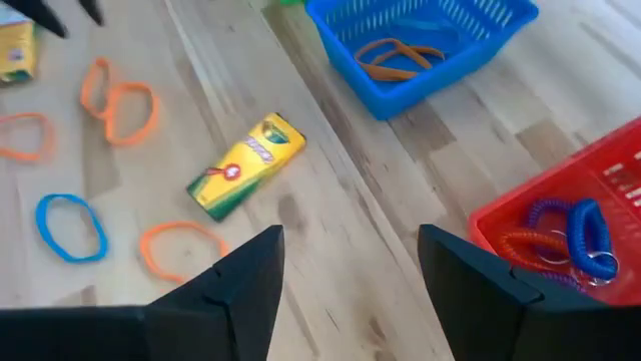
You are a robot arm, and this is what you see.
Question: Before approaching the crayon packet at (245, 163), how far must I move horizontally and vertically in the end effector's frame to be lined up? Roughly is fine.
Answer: left 3 in and down 1 in

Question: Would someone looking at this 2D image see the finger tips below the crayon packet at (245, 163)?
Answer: yes

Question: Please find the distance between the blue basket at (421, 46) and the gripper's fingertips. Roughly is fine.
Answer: 10 in

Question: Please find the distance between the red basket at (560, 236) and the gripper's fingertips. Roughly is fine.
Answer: 8 in

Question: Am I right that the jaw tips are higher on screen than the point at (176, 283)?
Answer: yes

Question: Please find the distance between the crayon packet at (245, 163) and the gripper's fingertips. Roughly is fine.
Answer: 7 in

